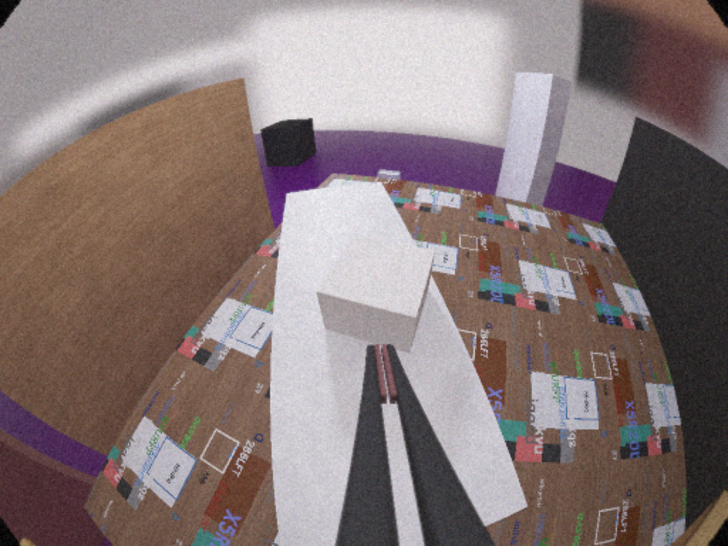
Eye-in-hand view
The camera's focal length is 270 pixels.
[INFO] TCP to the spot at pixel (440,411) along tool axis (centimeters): 11
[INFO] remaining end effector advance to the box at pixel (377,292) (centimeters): 17
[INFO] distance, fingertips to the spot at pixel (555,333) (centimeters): 33
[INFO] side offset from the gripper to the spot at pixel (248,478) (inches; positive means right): -5
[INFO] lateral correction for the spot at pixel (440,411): right
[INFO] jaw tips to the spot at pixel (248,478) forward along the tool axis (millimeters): 53
